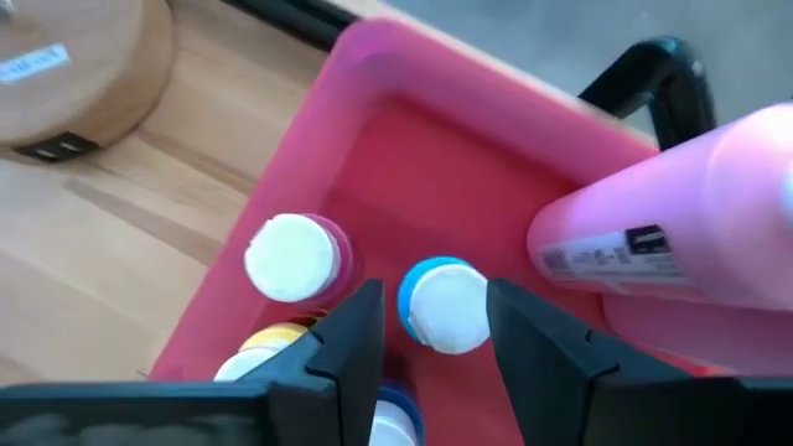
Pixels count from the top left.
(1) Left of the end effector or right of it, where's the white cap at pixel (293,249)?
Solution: left
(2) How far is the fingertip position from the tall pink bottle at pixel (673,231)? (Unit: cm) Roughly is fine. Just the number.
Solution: 6
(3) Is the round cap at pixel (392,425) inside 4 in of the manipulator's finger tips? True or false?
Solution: True
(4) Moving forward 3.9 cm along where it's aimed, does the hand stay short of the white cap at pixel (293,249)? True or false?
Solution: False
